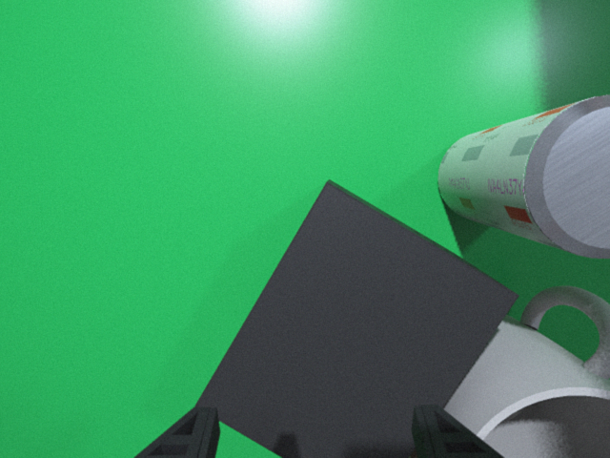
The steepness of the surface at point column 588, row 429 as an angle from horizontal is 88 degrees.
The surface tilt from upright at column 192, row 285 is 90 degrees.
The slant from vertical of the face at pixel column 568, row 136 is 90 degrees.
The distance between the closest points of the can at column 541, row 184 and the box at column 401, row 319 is 2.1 cm.
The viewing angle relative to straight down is 8 degrees.
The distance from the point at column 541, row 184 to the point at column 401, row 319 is 7.6 cm.
